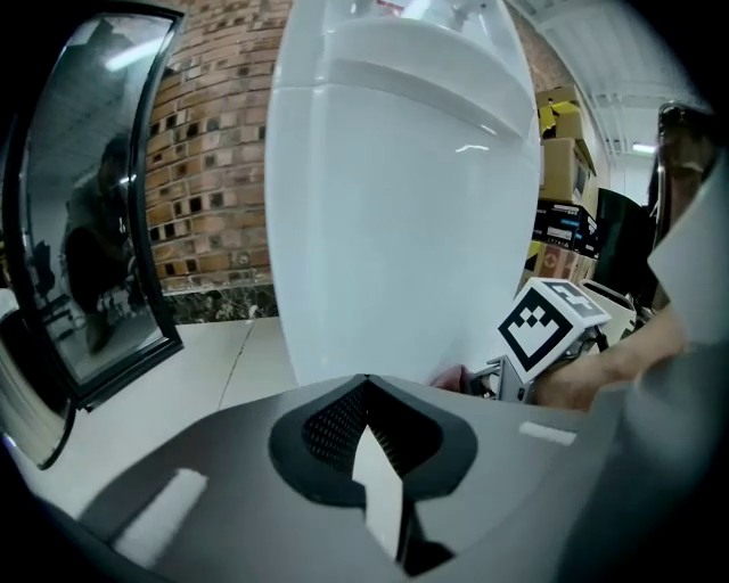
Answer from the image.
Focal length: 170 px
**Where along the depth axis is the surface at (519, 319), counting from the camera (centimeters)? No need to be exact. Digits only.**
11

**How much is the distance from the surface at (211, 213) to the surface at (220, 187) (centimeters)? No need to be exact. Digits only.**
8

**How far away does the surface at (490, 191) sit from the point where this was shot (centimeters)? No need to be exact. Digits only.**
12

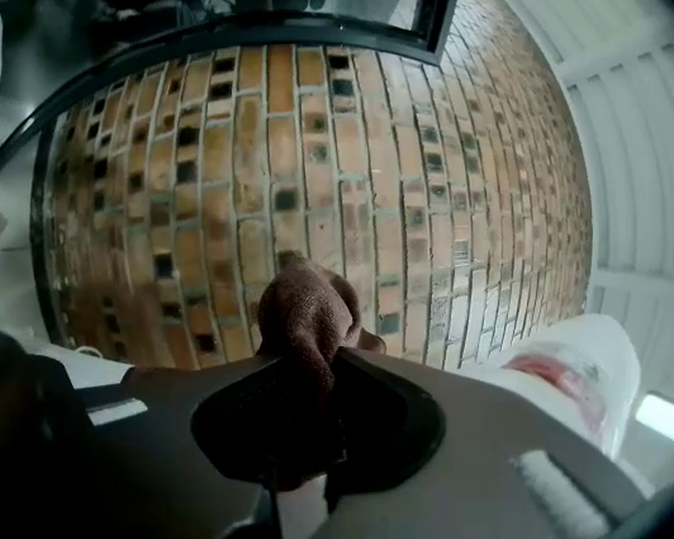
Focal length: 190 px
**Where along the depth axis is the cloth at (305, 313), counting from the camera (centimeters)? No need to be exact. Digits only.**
10

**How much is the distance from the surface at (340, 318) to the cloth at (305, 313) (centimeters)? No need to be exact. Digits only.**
2

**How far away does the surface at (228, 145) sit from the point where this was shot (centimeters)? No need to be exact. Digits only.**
26

